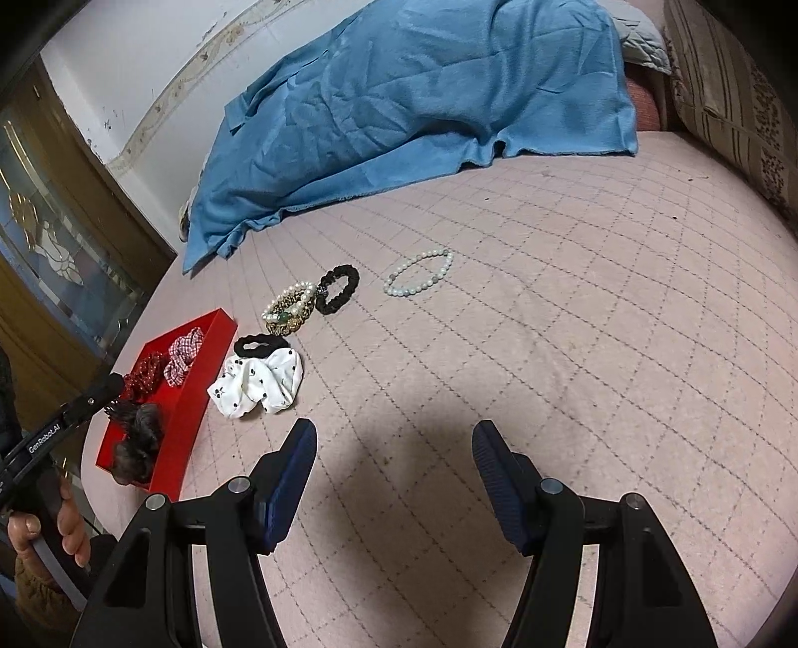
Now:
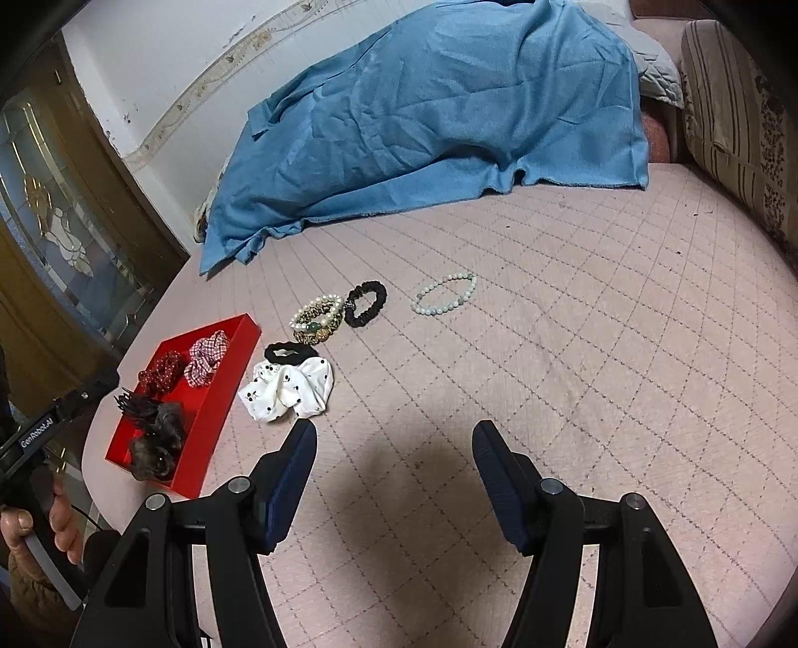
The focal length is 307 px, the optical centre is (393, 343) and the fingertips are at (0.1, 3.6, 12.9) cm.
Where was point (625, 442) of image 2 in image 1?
[622, 431]
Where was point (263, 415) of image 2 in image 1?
[231, 411]
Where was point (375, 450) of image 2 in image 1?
[343, 446]
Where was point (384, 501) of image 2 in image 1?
[351, 501]
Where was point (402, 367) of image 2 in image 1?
[372, 354]
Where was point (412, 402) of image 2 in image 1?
[381, 391]
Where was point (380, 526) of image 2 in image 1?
[347, 528]
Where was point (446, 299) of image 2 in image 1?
[420, 278]
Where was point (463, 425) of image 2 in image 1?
[436, 415]
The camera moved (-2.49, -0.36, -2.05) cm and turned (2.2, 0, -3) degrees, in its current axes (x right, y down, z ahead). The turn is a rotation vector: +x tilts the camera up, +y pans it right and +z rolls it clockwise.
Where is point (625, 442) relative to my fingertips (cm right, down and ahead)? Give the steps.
Match in image 1: (622, 431)
Lens distortion: too large to triangulate
Depth ≈ 14.6 cm
Right of the camera ≈ 14.7 cm
Down from the camera ≈ 6.3 cm
Offset = (right, down, depth) − fingertips = (14.7, 6.3, 14.6) − (0.1, 3.6, 12.9) = (14.6, 2.7, 1.7) cm
Would the fingertips close on that exact spot? no
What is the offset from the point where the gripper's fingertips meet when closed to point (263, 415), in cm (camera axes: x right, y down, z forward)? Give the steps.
Match in image 1: (231, 411)
Lens distortion: too large to triangulate
Depth ≈ 23.7 cm
Right of the camera ≈ -11.0 cm
Down from the camera ≈ 6.1 cm
Offset = (right, down, depth) − fingertips = (-11.0, 6.1, 23.7) − (0.1, 3.6, 12.9) = (-11.1, 2.5, 10.8) cm
Would the fingertips close on that exact spot? no
